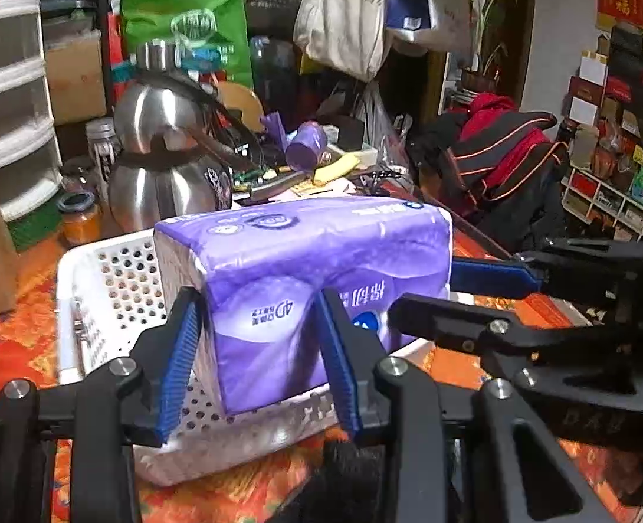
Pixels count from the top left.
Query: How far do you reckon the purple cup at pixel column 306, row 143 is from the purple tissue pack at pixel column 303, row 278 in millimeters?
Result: The distance is about 566 millimetres.
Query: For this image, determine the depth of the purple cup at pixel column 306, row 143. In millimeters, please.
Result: Close to 639 millimetres.
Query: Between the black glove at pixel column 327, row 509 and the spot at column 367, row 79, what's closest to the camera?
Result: The black glove at pixel column 327, row 509, I think.
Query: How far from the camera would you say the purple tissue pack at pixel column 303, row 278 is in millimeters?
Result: Somewhere near 118 millimetres.
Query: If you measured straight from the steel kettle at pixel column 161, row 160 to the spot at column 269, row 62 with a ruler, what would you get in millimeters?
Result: It's about 863 millimetres.
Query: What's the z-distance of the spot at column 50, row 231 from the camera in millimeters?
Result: That's 467 millimetres.
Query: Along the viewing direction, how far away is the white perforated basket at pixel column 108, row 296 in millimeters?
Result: Close to 317 millimetres.
